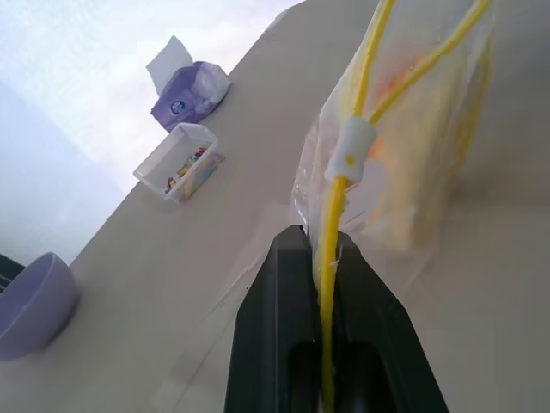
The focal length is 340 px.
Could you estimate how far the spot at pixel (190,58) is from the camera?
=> 56.8 centimeters
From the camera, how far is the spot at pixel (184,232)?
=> 37.1 centimeters
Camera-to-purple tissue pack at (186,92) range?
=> 57.4 centimeters
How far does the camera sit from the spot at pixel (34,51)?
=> 67.2 centimeters
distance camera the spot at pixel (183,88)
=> 57.3 centimeters
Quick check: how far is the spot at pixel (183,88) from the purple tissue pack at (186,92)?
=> 0.8 centimeters
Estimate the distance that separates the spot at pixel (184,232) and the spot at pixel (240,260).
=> 11.8 centimeters
